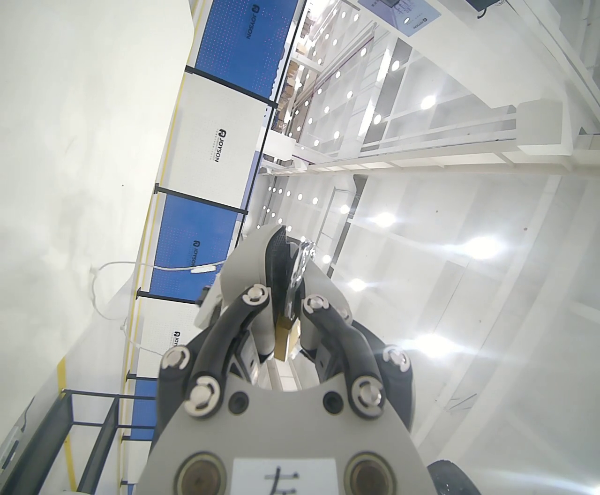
[INFO] pixel <371, 313> camera distance: 7.8 m
[INFO] greater camera distance (pixel <487, 76>, pixel <131, 78>): pixel <487, 76>
[INFO] camera range to pixel <429, 188>: 6.8 m
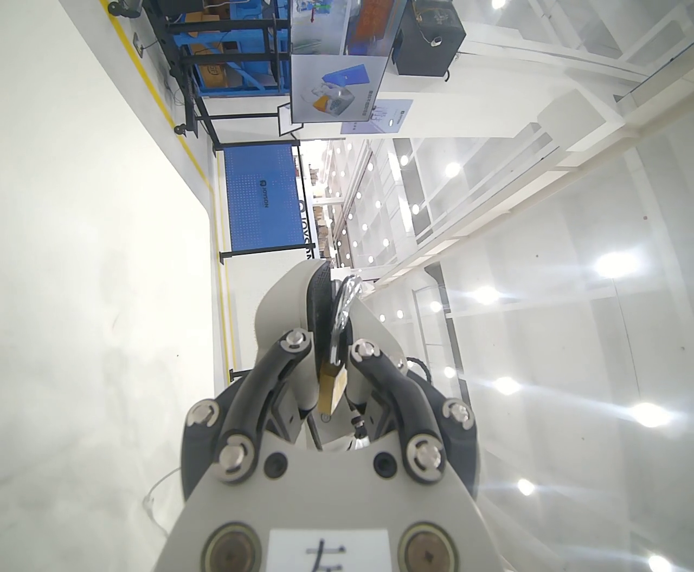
[INFO] pixel <488, 378> camera distance: 6.8 m
[INFO] greater camera distance (pixel <438, 336>, pixel <473, 210>): pixel <438, 336>
[INFO] camera range to pixel <577, 147>: 3.9 m
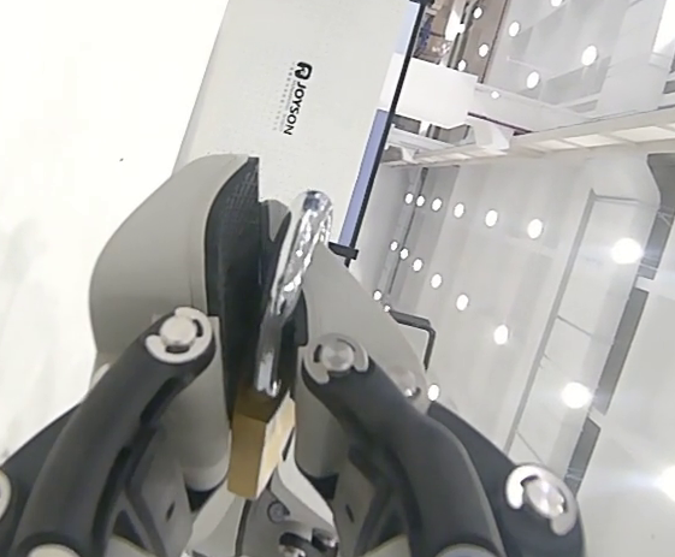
[INFO] pixel <51, 375> camera distance: 0.4 m
[INFO] greater camera distance (pixel <638, 156>, pixel <75, 211>): pixel <638, 156>
[INFO] camera range to pixel <324, 47>: 2.9 m
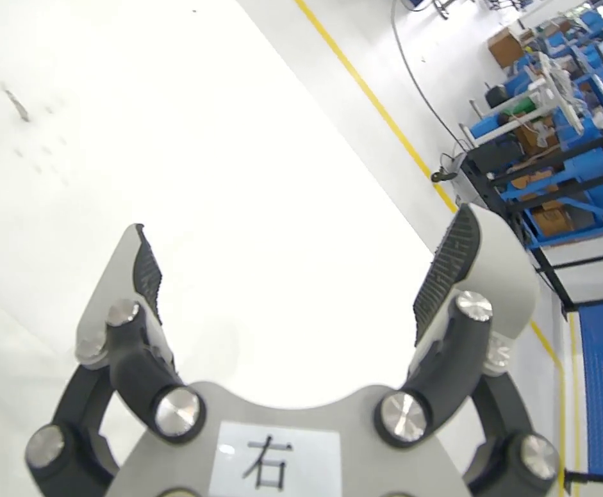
[INFO] pixel <454, 130> camera distance: 2.7 m
[INFO] greater camera distance (pixel <24, 404>, pixel <371, 1>): pixel <371, 1>
[INFO] camera range to pixel <316, 166>: 0.4 m
